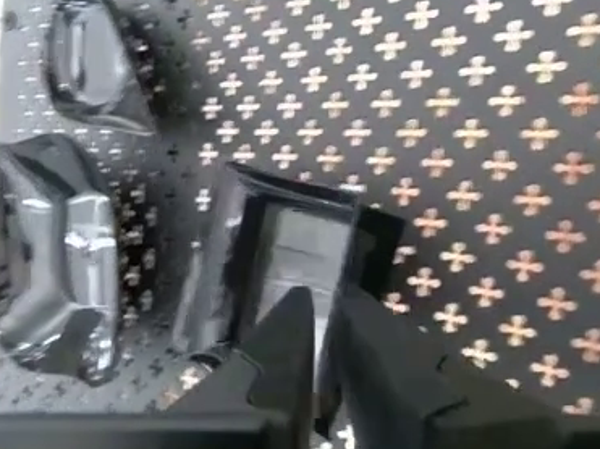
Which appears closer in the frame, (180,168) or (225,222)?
(225,222)

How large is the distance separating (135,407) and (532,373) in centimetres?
14.2

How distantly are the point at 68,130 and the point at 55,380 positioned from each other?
0.354ft

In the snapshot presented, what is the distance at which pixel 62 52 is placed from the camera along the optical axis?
0.203 meters

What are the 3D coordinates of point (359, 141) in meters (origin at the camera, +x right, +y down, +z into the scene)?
(0.017, -0.024, 0.149)

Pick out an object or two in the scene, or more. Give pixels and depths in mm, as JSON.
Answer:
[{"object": "square plate", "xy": [285, 259], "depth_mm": 155}]

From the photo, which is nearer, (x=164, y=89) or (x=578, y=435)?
(x=578, y=435)

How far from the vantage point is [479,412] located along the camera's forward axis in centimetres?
5.8

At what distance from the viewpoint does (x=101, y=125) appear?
0.193 m

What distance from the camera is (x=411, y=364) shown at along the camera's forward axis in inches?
2.79

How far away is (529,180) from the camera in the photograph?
12.6cm

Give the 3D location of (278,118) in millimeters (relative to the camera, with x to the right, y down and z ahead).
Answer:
(-7, -33, 163)

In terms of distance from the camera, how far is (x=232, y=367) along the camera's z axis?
0.070 m

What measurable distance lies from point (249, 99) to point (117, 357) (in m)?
0.100

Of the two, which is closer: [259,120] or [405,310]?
[405,310]

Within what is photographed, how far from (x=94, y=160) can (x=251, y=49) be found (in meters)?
0.073

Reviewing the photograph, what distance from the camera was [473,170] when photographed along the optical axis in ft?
0.437

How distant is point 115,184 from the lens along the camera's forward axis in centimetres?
20.1
